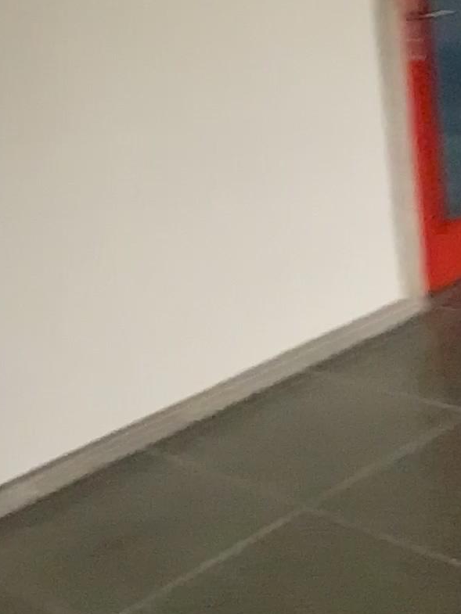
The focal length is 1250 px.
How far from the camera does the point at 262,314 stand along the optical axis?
3964 millimetres

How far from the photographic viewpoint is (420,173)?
14.2 ft

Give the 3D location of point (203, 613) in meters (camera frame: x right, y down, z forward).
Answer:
(-0.06, 0.66, 2.72)

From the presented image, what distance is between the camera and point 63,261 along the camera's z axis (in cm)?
340

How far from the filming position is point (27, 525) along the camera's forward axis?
10.6 feet

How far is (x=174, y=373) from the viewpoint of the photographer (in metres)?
3.74

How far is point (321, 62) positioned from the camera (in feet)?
13.2

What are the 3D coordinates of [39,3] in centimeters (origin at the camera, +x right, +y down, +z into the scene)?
(-50, -79, 322)

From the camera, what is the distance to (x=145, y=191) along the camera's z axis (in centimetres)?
356

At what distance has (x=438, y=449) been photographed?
3.35 metres

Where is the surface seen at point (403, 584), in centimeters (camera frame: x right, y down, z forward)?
(37, 59, 273)

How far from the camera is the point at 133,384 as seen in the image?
11.9 ft
